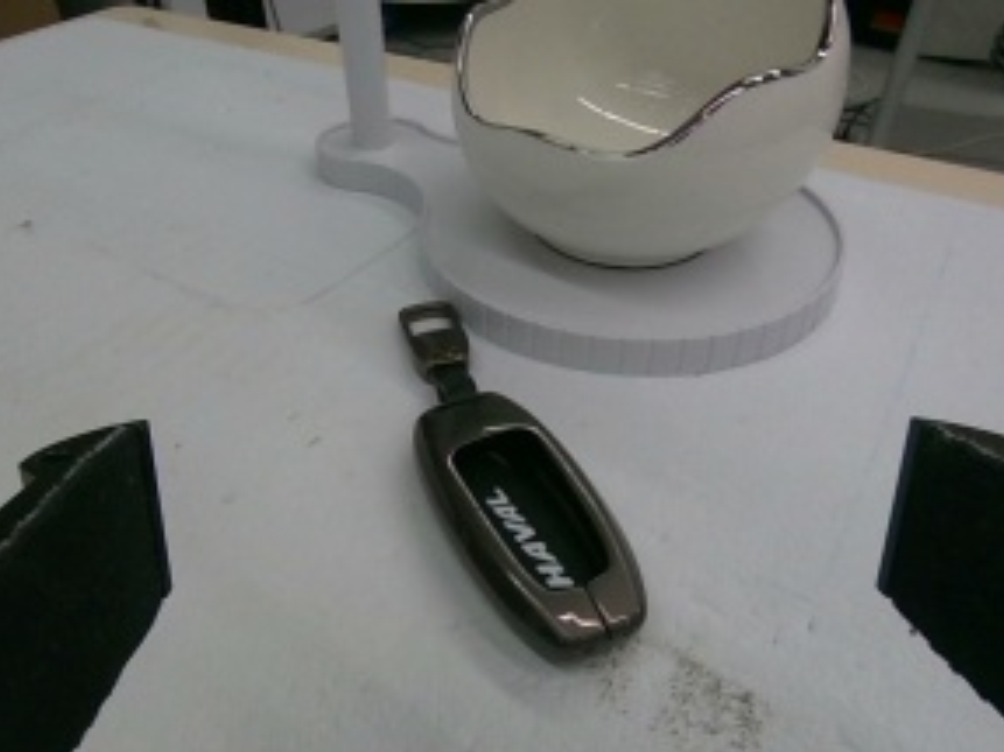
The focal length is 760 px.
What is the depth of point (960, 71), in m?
2.171
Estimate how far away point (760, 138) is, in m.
0.229
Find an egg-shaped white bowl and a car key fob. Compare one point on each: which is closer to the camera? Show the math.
Egg-shaped white bowl: at (645, 110), depth ≈ 31.7 cm
Car key fob: at (526, 512), depth ≈ 20.1 cm
Comparison: 20.1 < 31.7
Closer to the camera: car key fob
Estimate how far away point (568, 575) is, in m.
0.188
